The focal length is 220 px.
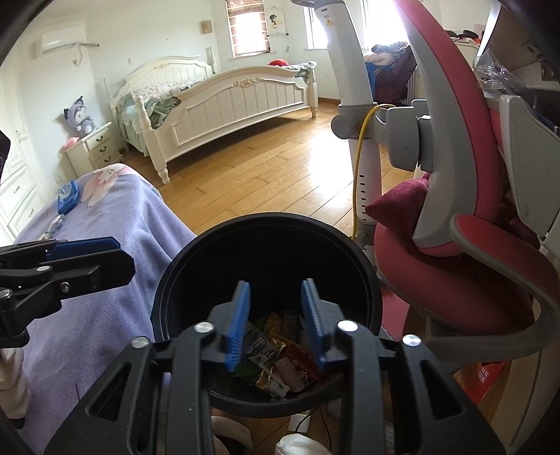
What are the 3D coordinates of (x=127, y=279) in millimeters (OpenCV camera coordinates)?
(-74, 23, 90)

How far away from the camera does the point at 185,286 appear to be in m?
0.288

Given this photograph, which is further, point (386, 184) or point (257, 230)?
point (386, 184)

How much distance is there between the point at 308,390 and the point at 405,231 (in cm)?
33.3

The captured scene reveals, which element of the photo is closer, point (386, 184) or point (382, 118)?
point (382, 118)

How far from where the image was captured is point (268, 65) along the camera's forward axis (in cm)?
151.3

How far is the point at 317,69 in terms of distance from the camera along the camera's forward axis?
2593 mm

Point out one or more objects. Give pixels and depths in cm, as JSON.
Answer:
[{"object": "lilac blanket", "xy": [116, 224], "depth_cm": 17.9}, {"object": "round black plastic bin", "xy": [182, 276], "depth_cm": 28.0}]

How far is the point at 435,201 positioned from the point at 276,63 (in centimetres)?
229.8

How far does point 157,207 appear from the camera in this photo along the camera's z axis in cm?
28.2

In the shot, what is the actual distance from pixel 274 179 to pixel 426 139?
1105 mm

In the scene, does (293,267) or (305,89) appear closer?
(293,267)

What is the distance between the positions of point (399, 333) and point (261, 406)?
1.582ft

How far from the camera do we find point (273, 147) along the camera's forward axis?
64.31 inches

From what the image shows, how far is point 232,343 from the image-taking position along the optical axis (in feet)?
0.239

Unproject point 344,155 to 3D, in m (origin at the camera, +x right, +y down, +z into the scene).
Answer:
(0.512, -0.566, 1.437)

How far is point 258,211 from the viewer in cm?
106.2

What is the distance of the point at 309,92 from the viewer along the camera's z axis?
2031 millimetres
